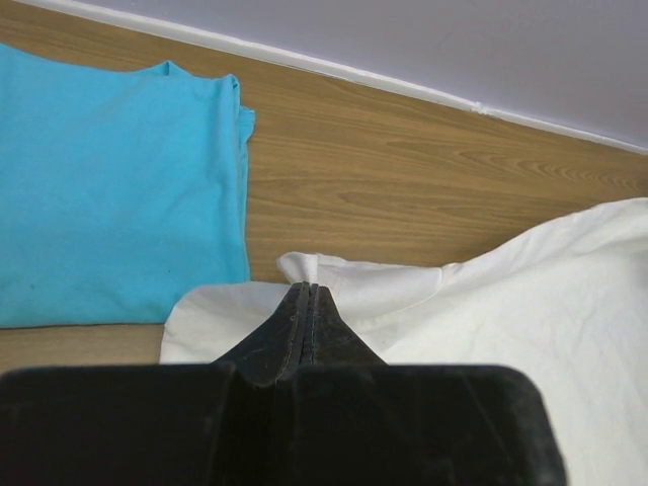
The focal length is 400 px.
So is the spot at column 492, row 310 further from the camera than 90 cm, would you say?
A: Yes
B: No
B
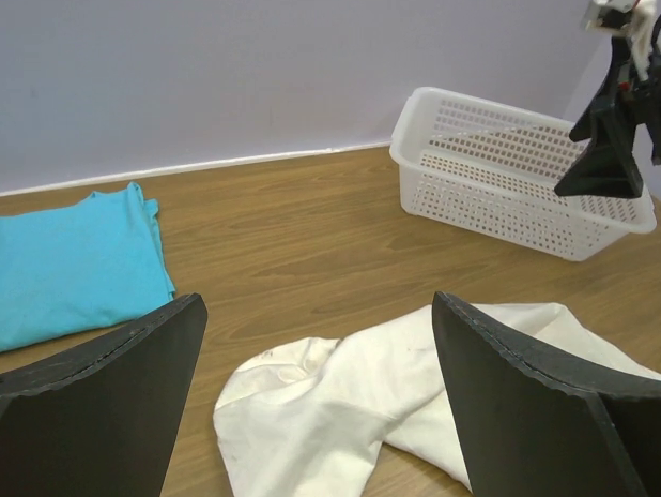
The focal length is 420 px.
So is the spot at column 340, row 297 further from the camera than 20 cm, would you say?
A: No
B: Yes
B
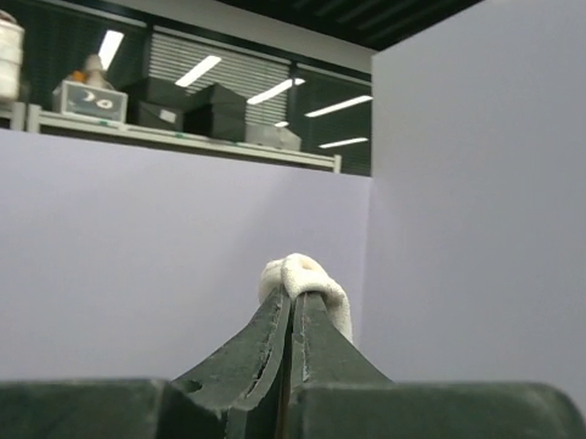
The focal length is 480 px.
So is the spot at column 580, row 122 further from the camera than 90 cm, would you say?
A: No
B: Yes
A
